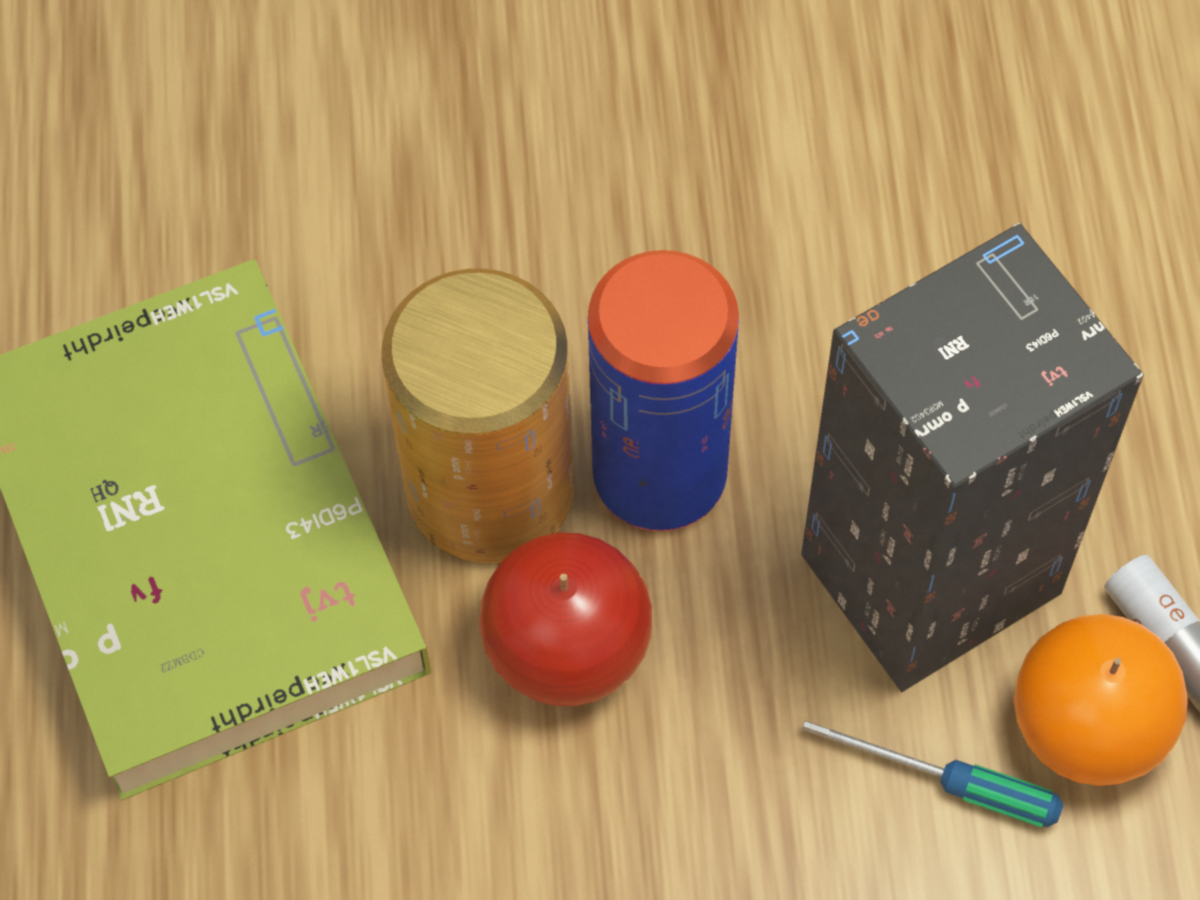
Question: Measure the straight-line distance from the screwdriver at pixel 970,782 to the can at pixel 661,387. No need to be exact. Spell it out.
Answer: one hundred ninety-two millimetres

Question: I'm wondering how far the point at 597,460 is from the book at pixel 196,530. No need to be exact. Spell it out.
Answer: one hundred fifty-five millimetres

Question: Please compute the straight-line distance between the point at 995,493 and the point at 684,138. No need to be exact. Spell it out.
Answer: three hundred millimetres

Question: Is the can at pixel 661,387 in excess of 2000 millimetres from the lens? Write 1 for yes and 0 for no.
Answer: 0

